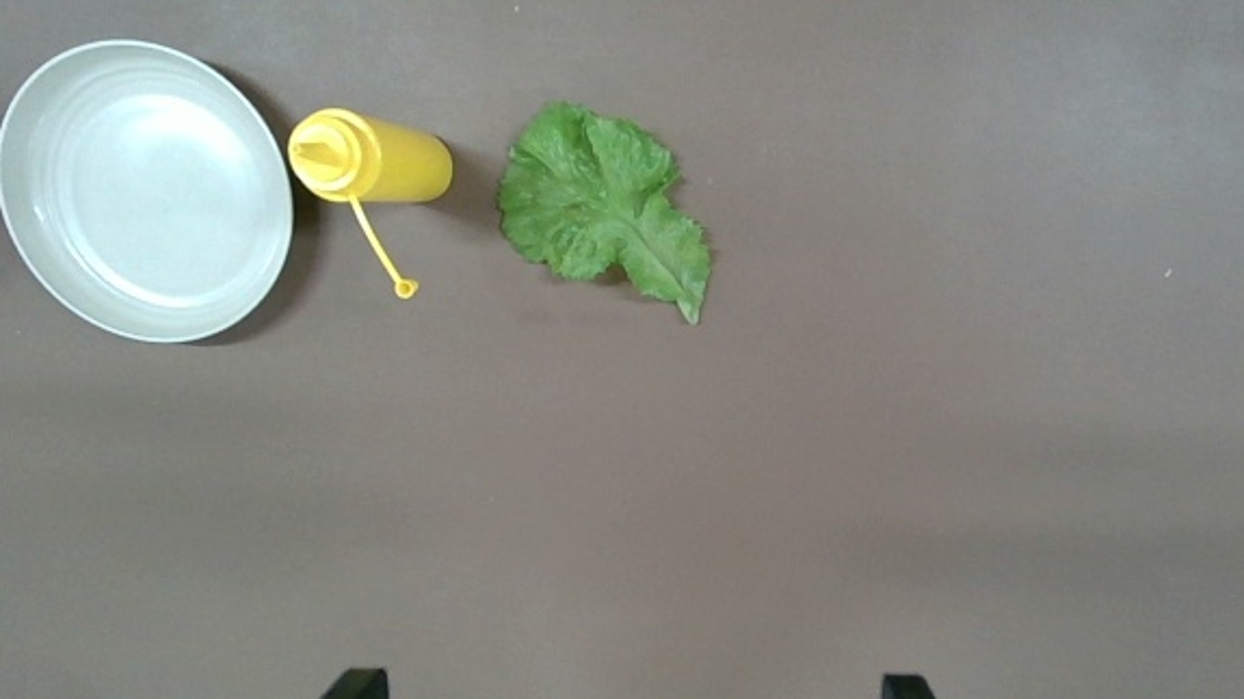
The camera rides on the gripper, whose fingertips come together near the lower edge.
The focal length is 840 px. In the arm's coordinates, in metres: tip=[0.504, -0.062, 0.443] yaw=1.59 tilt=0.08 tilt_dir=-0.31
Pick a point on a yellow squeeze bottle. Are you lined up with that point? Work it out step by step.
Yellow squeeze bottle: at (353, 159)
Spot straight below the gripper: (692, 351)
Gap right in the picture ≈ -0.172 m
Gap up in the picture ≈ 0.124 m
Picture right, in the arm's axes = (cos(yaw), sin(yaw)) = (cos(1.59), sin(1.59)) = (-0.019, 1.000)
Picture up, in the arm's axes = (-sin(yaw), cos(yaw)) = (-1.000, -0.019)
Move = gap right × picture right + gap up × picture up = -0.172 × (-0.019, 1.000) + 0.124 × (-1.000, -0.019) = (-0.121, -0.174) m
New position = tip + move = (0.504, -0.062) + (-0.121, -0.174) = (0.383, -0.236) m
Distance to move = √((-0.121)² + (-0.174)²) = 0.212 m
Lined up (within 0.02 m)? 0.212 ≥ 0.02, so no
